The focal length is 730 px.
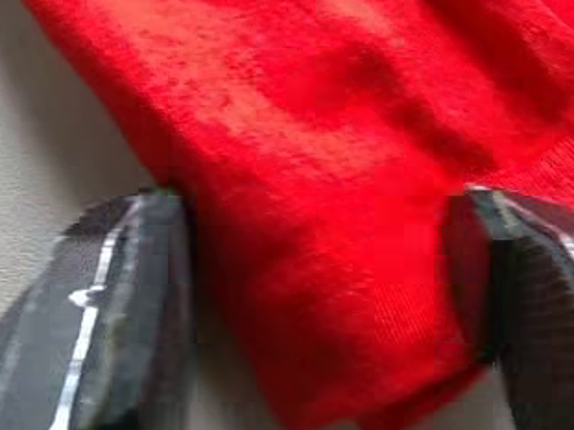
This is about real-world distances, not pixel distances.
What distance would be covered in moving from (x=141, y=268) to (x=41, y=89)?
5.2cm

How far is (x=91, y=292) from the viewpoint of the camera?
7.0 centimetres

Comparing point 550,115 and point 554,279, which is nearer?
point 554,279

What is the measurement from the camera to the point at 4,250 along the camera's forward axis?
0.338ft

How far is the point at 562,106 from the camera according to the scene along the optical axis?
0.106 metres

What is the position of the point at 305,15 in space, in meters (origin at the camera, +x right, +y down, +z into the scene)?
(0.003, -0.028, 0.102)

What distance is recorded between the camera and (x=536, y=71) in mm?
105

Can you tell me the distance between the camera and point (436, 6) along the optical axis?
110 mm

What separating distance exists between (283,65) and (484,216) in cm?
3.4

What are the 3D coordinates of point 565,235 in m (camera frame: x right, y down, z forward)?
(0.029, 0.002, 0.077)

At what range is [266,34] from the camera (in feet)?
0.329

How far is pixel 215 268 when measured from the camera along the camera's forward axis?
93 mm

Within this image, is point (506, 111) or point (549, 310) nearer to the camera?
point (549, 310)

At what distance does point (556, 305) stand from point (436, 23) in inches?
2.02

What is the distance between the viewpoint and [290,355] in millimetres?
89

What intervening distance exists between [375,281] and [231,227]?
0.019m

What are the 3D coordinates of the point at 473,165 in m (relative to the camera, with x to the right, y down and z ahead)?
(0.026, -0.007, 0.103)

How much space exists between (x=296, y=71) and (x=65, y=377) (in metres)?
0.054

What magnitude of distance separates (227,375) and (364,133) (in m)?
0.038

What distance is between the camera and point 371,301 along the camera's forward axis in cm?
8.9

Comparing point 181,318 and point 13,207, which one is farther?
point 13,207
